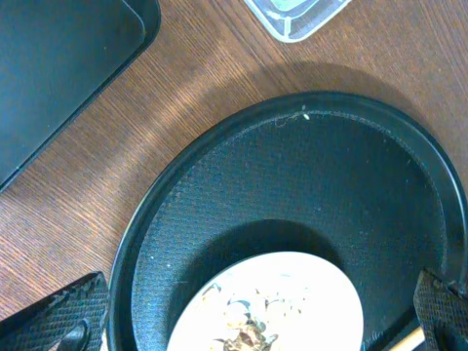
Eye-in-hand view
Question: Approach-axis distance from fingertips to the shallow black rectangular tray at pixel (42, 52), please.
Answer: 6.0 in.

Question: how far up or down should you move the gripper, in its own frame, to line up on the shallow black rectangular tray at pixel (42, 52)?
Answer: Go 2.1 in up.

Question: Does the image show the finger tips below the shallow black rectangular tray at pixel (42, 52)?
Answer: Yes.

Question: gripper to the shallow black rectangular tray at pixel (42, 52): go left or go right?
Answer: That's left.

